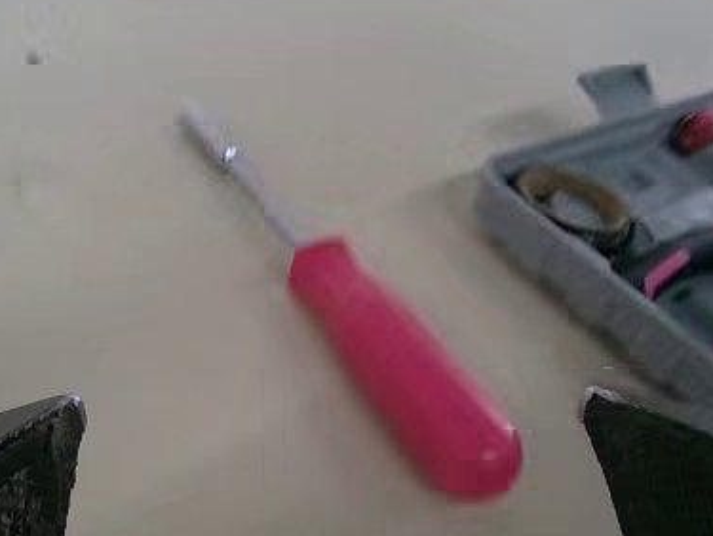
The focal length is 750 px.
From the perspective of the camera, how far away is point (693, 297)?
241 millimetres

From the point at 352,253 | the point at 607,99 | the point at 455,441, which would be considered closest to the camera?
the point at 455,441

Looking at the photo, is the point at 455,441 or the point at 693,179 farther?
the point at 693,179

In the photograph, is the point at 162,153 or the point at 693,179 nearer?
the point at 162,153

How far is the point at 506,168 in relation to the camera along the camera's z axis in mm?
270

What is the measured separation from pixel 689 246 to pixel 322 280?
11.9cm

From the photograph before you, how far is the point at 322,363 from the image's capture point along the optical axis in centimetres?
20.2

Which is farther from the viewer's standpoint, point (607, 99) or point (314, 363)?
point (607, 99)

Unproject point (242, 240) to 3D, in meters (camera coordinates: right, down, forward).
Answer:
(-0.035, -0.008, 0.231)

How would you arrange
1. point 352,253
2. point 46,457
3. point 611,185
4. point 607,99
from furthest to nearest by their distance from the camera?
point 607,99 > point 611,185 > point 352,253 > point 46,457

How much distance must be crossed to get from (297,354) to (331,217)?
6.1 centimetres

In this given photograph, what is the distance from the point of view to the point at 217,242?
22.8 cm

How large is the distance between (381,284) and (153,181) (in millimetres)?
84

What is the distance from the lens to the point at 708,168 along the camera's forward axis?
12.33 inches

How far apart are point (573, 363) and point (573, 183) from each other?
67 millimetres

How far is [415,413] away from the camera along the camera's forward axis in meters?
0.186

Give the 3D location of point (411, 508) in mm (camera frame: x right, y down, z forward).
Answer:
(13, 57, 174)

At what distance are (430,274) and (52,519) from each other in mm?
167

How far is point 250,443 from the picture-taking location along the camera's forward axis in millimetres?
176

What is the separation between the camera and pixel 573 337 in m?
0.234

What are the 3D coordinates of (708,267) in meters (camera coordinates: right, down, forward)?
(0.110, 0.001, 0.251)

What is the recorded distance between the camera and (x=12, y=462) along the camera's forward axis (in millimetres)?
72
